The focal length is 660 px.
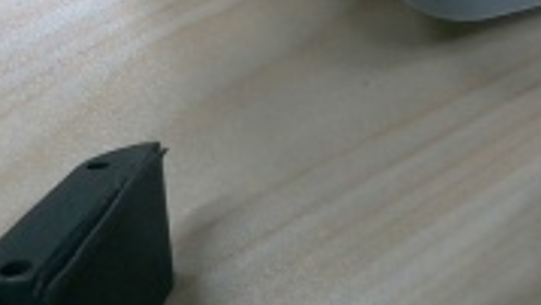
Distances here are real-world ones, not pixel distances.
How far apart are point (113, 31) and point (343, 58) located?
0.155 ft

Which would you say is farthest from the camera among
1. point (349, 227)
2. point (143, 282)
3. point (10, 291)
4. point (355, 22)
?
point (355, 22)

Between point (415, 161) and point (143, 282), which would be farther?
point (415, 161)

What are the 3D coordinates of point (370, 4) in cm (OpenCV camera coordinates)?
(2.1, -3.1, 13.5)

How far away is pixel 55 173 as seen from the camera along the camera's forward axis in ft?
0.40

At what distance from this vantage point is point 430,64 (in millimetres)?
127

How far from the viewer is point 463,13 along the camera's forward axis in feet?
0.33

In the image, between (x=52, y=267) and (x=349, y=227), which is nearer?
(x=52, y=267)

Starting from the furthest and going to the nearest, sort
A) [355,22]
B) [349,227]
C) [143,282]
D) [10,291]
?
[355,22], [349,227], [143,282], [10,291]

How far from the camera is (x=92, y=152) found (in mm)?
124

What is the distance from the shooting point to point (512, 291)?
10.4 cm

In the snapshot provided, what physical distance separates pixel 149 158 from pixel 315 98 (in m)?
0.05

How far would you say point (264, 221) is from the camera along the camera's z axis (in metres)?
0.11

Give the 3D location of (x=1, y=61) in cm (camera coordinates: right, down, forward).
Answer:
(-5.2, -1.8, 13.5)

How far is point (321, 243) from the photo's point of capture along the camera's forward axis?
0.11 meters

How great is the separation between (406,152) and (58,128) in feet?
0.21

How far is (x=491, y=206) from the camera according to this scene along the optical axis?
111 millimetres

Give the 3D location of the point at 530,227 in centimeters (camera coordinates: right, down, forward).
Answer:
(4.5, 1.3, 10.9)

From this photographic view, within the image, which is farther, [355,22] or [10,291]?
[355,22]

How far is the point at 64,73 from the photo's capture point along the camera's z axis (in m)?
0.13

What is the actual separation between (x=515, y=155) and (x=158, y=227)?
0.216 feet

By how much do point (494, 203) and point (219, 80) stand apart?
57mm
